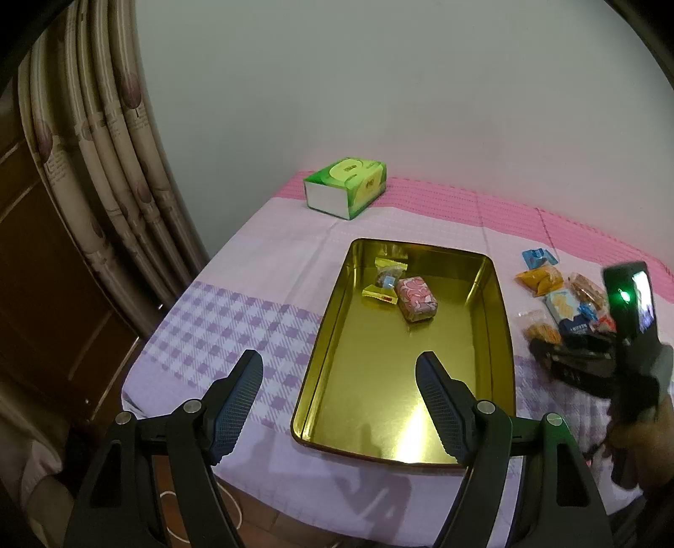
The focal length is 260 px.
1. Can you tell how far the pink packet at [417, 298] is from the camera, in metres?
0.27 m.
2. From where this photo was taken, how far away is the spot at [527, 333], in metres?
0.24 m.
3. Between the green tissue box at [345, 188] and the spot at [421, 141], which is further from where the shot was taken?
The spot at [421, 141].
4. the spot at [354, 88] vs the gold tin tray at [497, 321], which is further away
The spot at [354, 88].
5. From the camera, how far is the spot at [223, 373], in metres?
0.25 m.
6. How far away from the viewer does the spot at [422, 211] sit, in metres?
0.43 m.
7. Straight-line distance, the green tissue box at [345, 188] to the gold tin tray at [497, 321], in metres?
0.29 m.
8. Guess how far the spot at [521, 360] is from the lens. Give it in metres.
0.22 m.
